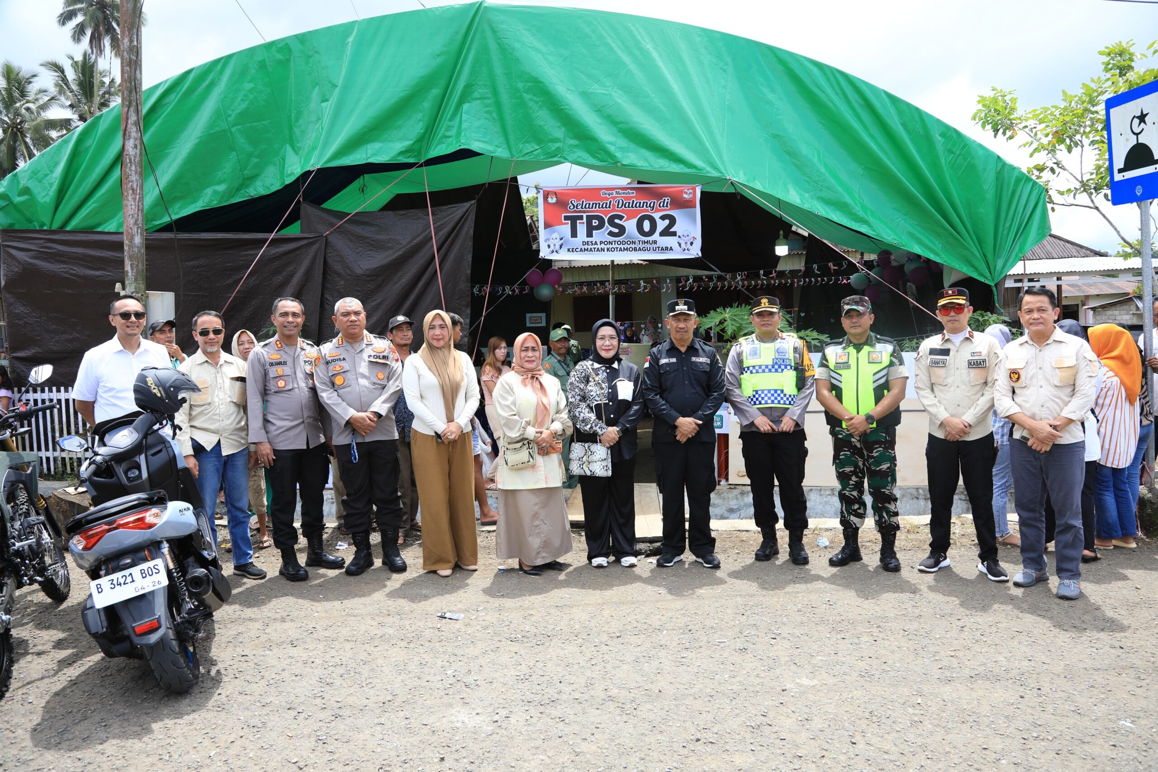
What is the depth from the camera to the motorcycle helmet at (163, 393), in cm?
395.1
